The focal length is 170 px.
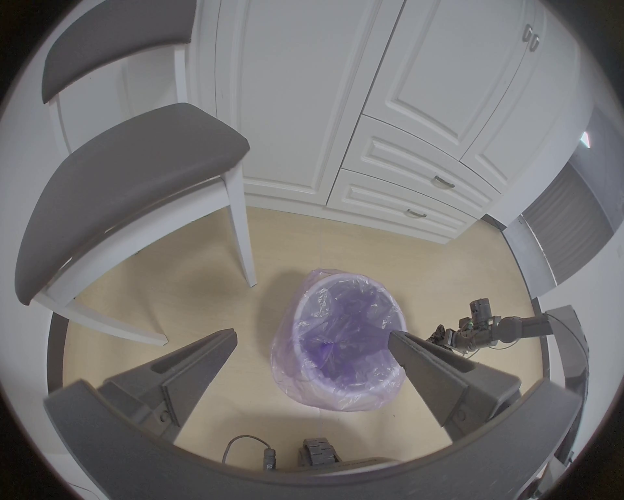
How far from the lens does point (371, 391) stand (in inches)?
8.62

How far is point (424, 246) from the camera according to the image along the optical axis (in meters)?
0.816

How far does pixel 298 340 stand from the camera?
0.817 ft

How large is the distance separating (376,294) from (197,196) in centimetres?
36.2

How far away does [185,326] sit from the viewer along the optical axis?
0.398 meters

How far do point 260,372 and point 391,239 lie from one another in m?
0.762

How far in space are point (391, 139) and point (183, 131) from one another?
51.4 cm

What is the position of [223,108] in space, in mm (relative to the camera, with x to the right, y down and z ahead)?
(-247, -397, 347)

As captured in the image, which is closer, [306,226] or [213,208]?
[213,208]

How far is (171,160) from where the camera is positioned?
0.420 feet

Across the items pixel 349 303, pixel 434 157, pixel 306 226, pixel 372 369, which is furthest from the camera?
pixel 306 226

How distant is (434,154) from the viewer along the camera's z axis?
430 millimetres

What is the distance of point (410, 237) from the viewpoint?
824mm

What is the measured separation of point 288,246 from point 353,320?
1.196 ft

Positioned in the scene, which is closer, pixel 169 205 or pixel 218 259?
pixel 169 205

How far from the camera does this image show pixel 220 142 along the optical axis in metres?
0.160

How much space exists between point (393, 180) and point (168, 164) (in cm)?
62.4

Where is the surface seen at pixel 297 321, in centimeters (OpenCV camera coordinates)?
(-2.3, 11.6, 26.4)

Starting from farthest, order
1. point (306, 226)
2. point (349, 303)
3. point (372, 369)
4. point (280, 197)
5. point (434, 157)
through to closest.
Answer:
point (306, 226) > point (280, 197) > point (434, 157) > point (349, 303) > point (372, 369)

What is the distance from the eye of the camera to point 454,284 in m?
0.718

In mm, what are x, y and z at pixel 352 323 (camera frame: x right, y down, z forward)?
(96, 173, 377)

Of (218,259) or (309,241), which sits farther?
(309,241)

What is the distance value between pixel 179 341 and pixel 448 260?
1267 mm
